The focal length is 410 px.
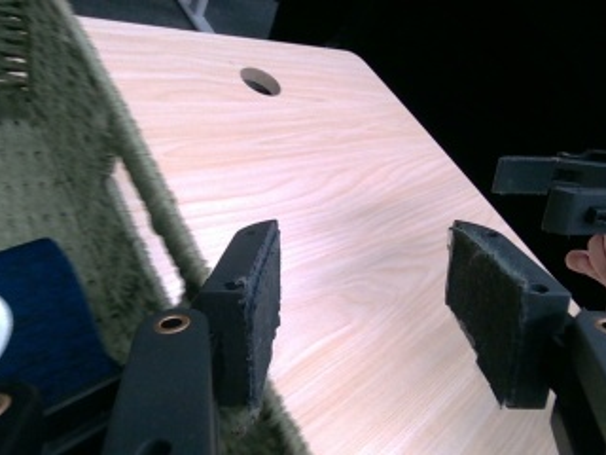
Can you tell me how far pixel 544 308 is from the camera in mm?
70

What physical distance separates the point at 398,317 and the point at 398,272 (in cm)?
5.1

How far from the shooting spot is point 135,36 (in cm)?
42.7

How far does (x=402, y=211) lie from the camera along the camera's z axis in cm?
44.9

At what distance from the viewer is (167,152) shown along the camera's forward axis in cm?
35.0

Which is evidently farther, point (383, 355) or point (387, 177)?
point (387, 177)

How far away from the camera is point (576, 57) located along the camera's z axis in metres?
1.19

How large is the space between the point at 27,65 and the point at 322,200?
0.25m

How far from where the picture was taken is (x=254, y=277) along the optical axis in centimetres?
8.2

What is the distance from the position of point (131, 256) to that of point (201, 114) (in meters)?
0.23

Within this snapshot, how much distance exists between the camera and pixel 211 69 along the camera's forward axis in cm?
45.2

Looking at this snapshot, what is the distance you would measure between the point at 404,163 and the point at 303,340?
299mm

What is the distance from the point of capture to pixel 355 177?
1.469 ft

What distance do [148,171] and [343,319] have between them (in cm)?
20.2

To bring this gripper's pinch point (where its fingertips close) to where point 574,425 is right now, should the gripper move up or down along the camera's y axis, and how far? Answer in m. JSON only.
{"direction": "down", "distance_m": 0.024}

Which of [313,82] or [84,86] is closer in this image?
[84,86]

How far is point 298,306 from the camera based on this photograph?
310 millimetres

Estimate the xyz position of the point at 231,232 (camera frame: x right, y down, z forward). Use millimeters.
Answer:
(-55, 4, 327)

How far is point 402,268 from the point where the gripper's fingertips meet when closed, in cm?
29.2

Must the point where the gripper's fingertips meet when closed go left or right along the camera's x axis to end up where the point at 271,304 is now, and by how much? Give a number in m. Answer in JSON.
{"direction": "left", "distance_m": 0.024}

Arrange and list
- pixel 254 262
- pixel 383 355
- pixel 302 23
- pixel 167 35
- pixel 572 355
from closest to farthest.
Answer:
pixel 572 355, pixel 254 262, pixel 383 355, pixel 167 35, pixel 302 23

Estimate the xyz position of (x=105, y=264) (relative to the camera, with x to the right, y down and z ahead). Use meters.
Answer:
(-0.115, 0.022, 0.247)

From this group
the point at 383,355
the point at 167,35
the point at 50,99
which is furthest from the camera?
the point at 167,35

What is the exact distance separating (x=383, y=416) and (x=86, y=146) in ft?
0.83

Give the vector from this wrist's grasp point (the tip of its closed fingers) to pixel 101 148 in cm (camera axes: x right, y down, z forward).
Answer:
(-11.4, -4.6, 9.3)

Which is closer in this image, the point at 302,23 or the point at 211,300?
the point at 211,300

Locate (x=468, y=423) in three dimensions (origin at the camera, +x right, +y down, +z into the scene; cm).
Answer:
(13.1, 15.5, 31.5)
